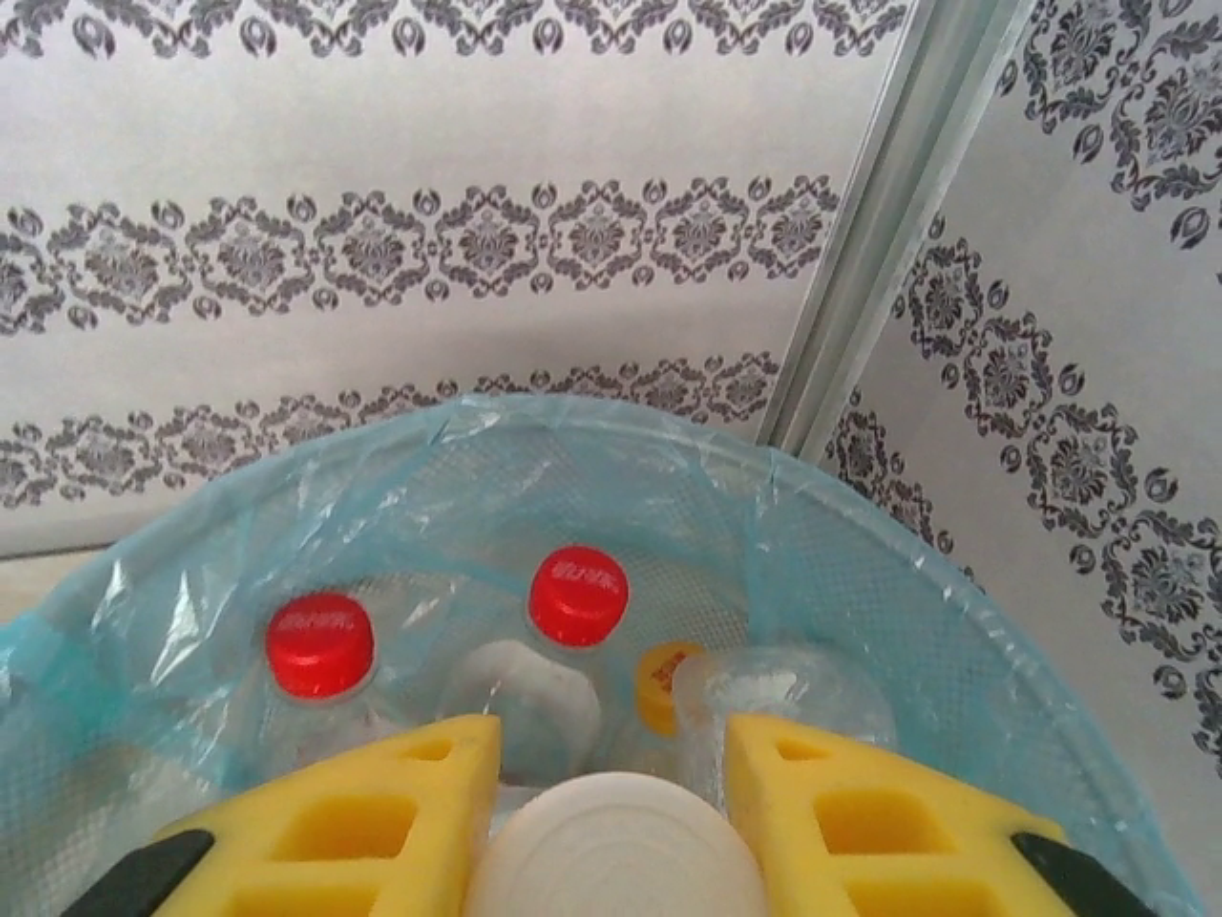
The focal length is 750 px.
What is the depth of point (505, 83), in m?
0.339
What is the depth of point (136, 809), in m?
0.188
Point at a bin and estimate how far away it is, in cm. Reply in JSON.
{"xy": [898, 572], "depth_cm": 20.6}
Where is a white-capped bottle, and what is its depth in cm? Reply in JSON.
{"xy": [602, 866], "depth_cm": 6.8}
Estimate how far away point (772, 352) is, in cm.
51.8
